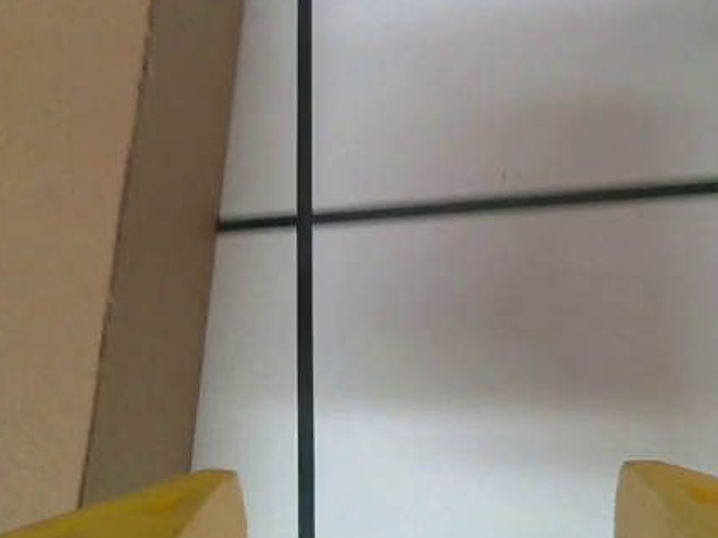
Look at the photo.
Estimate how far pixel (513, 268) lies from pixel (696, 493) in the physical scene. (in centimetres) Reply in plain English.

The distance of pixel (696, 493) from pixel (513, 268) is about 7.2 centimetres.

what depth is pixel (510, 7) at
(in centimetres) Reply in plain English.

The z-distance from the camera to pixel (510, 7) is 15.0 centimetres.

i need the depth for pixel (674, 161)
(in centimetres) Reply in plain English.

As far as I can tell, pixel (674, 161) is 13.5 centimetres from the camera.

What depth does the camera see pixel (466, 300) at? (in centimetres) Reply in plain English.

Pixel (466, 300) is at a depth of 14.5 centimetres.

